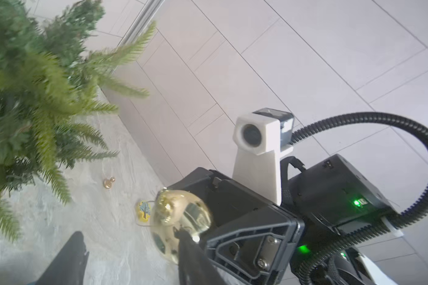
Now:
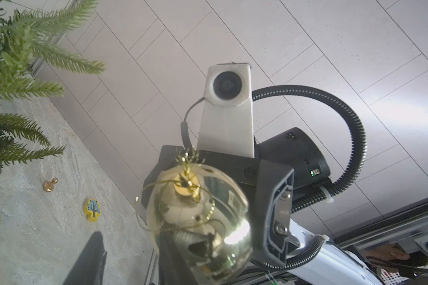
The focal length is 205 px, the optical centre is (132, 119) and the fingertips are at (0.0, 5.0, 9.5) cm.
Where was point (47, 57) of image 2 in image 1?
[109, 85]
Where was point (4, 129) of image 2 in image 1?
[77, 134]
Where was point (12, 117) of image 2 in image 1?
[83, 126]
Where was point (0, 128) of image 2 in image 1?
[75, 134]
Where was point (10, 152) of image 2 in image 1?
[81, 152]
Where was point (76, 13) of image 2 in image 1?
[133, 48]
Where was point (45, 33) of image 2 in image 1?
[109, 66]
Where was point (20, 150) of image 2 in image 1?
[87, 151]
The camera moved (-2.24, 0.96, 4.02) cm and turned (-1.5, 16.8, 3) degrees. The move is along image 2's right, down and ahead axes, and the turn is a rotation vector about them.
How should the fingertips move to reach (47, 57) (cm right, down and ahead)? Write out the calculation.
Match in image 1: (109, 85)
Lens distortion: small
Without the rotation = (109, 85) rotated by (1.5, -16.8, -3) degrees = (42, 79)
Disparity in y = 79 − 57 = 22 px
Pixels from centre = 79 − 119 = -40 px
Depth = (focal length × move down − pixels from centre × move ahead) / disparity = (205 × 0.96 − (-40) × 4.02) / 22 = (196.8 − (-160.8)) / 22 = 357.6 / 22 = 16.3 cm
Right of the camera ≈ -6.7 cm
Down from the camera ≈ -4.7 cm
From the fingertips = (right, down, depth) − fingertips = (-6.7, -4.7, 16.3) − (0.0, 5.0, 9.5) = (-6.7, -9.7, 6.8) cm
Would closing now pinch that exact spot? no
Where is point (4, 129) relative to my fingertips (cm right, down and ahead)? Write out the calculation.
Match in image 1: (77, 134)
Lens distortion: small
Without the rotation = (77, 134) rotated by (1.5, -16.8, -3) degrees = (6, 135)
Disparity in y = 135 − 129 = 6 px, too small to triangulate
Depth ≈ 20.8 cm
Right of the camera ≈ -13.0 cm
Down from the camera ≈ 0.8 cm
From the fingertips = (right, down, depth) − fingertips = (-13.0, 0.8, 20.8) − (0.0, 5.0, 9.5) = (-13.0, -4.2, 11.3) cm
Would closing now pinch that exact spot? no
